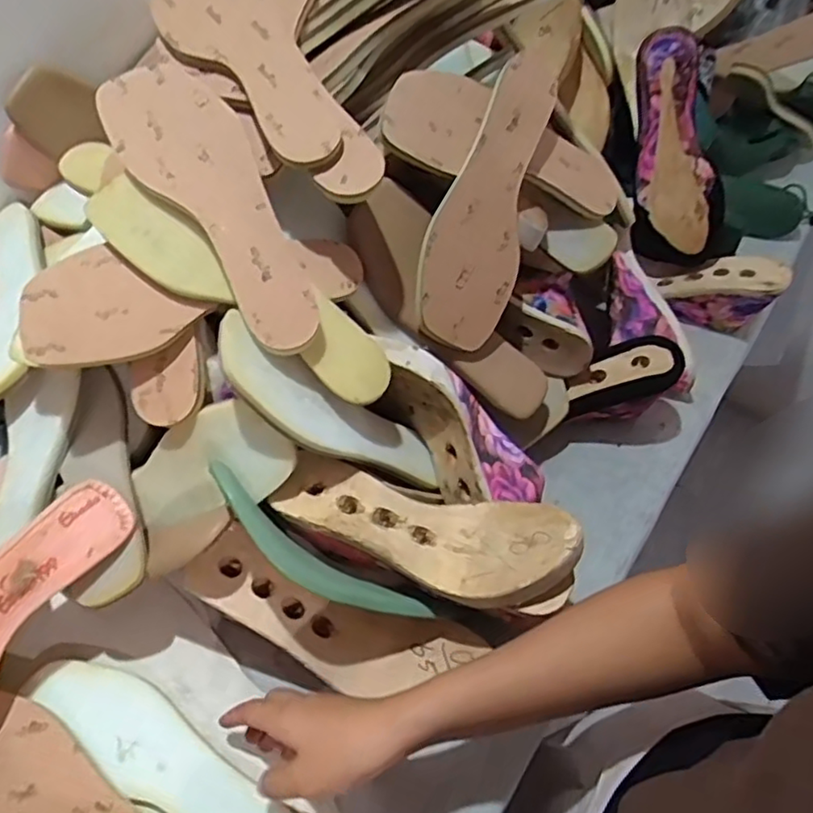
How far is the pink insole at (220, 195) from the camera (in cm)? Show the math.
Endpoints: (110, 80), (311, 339)
Physical span ≈ 24.0 cm
Span in the image = sqrt((311 - 110)^2 + (339 - 80)^2) = 328 px
Focal length ≈ 650 px
Distance = focal length * physical span / span in the image = 650 * 24.0 / 328 = 47.6 cm
